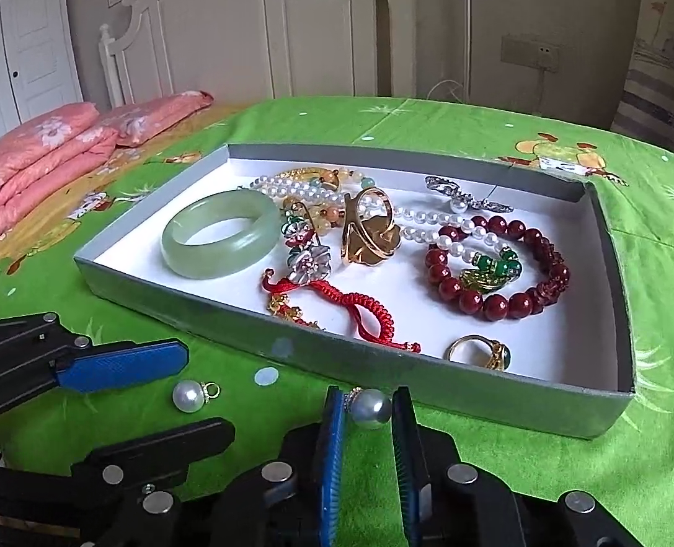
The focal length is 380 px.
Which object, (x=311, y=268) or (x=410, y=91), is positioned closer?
(x=311, y=268)

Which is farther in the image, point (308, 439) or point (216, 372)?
point (216, 372)

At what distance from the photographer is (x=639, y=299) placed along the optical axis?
16.5cm

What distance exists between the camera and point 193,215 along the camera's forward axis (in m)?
0.25

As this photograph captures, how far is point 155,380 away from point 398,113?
0.43 metres

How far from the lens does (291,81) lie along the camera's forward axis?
125.2cm

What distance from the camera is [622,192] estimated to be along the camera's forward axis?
10.48 inches

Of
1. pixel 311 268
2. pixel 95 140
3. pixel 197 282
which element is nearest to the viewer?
pixel 311 268

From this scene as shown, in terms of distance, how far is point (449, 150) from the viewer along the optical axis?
1.131 feet

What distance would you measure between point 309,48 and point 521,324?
128.4cm

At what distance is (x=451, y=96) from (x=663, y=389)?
43.61 inches

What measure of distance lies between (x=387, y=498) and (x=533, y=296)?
4.29 inches

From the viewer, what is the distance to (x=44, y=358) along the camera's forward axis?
0.398ft

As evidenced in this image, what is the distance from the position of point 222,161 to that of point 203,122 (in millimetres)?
1094

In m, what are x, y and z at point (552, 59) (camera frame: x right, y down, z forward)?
(0.618, -0.657, 0.874)

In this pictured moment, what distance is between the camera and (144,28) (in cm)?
132.8

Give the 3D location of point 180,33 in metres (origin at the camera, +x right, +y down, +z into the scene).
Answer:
(-0.668, -1.019, 1.285)

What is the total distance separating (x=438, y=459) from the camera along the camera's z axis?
0.275ft

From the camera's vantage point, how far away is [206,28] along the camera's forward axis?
123.3 centimetres

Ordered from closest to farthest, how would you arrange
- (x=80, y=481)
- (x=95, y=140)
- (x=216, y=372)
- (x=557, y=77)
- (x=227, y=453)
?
(x=80, y=481) → (x=227, y=453) → (x=216, y=372) → (x=557, y=77) → (x=95, y=140)

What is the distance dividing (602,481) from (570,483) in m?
0.01

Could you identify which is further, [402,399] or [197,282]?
[197,282]

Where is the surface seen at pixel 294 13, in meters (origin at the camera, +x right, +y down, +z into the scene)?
(-0.161, -0.892, 1.084)
